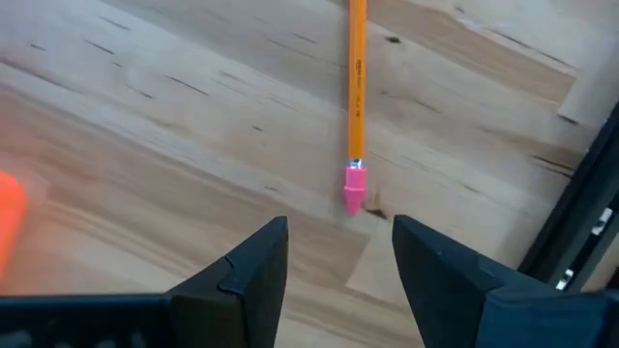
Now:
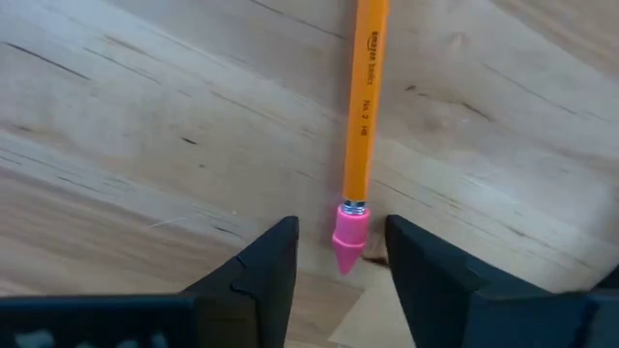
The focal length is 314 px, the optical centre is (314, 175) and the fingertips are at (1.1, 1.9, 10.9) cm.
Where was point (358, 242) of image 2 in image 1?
[360, 186]
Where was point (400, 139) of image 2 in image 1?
[382, 124]
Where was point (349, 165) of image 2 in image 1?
[351, 136]
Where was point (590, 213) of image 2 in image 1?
[517, 172]
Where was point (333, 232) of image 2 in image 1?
[344, 185]
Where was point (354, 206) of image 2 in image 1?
[356, 162]
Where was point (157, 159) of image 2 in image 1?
[238, 141]
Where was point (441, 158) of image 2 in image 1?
[409, 136]
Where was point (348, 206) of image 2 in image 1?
[352, 162]
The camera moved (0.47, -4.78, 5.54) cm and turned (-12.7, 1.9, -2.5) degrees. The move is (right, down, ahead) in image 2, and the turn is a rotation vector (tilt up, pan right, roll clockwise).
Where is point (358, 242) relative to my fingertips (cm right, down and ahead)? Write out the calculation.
In image 1: (360, 186)
Lens distortion: small
With the camera's turn undone = (360, 186) rotated by (12.7, -1.9, 2.5) degrees = (351, 118)
Parallax in y = 118 - 242 = -124 px
Pixels from centre = 118 - 175 = -57 px
Depth = (focal length * move down - pixels from centre * move ahead) / parallax = (314 * (-4.78) - (-57) * 5.54) / (-124) = (-1500.92 - (-315.78)) / (-124) = -1185.14 / (-124) = 9.6 cm
Right of the camera = (x - centre x) * depth / focal length = (358 - 314) * 9.6 / 314 = 1.3 cm
Down from the camera = (y - centre y) * depth / focal length = (242 - 175) * 9.6 / 314 = 2.0 cm
Offset = (right, down, depth) - fingertips = (1.3, 2.0, 9.6) - (1.1, 1.9, 10.9) = (0.2, 0.1, -1.3) cm
Between the fingers? yes
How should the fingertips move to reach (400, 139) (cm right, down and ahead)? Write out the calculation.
In image 1: (382, 124)
Lens distortion: small
With the camera's turn undone = (382, 124) rotated by (12.7, -1.9, 2.5) degrees = (379, 52)
Parallax in y = 52 - 139 = -87 px
Pixels from centre = 52 - 175 = -123 px
Depth = (focal length * move down - pixels from centre * move ahead) / parallax = (314 * (-4.78) - (-123) * 5.54) / (-87) = (-1500.92 - (-681.42)) / (-87) = -819.5 / (-87) = 9.4 cm
Right of the camera = (x - centre x) * depth / focal length = (400 - 314) * 9.4 / 314 = 2.6 cm
Down from the camera = (y - centre y) * depth / focal length = (139 - 175) * 9.4 / 314 = -1.1 cm
Offset = (right, down, depth) - fingertips = (2.6, -1.1, 9.4) - (1.1, 1.9, 10.9) = (1.5, -3.0, -1.5) cm
Between the fingers? no
